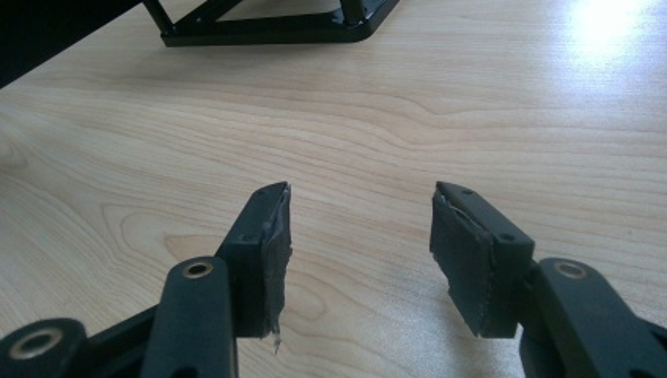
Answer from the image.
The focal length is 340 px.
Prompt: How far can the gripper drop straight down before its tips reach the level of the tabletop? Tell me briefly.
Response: The tool tip's height over the tabletop is 3.6 cm.

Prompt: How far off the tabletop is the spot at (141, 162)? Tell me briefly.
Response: Relative to the tabletop, the height of the spot at (141, 162) is 0.0 cm.

